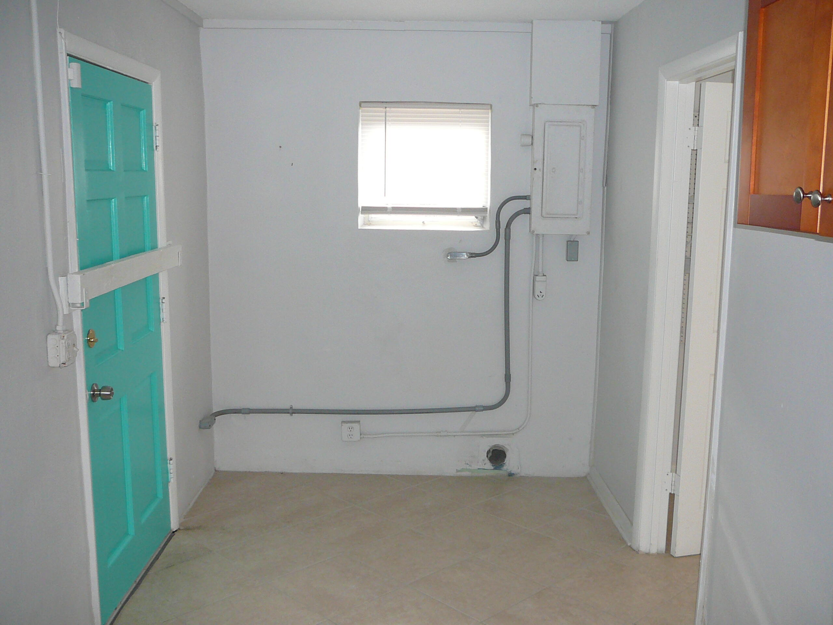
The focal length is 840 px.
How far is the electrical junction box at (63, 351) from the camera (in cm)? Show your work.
Endpoints: (62, 330), (62, 367)
True size ≈ 11.6 cm
Size in pixels = 367 - 330 = 37 px
Distance = focal length × true size / size in pixels = 840 × 11.6 / 37 = 263.4 cm
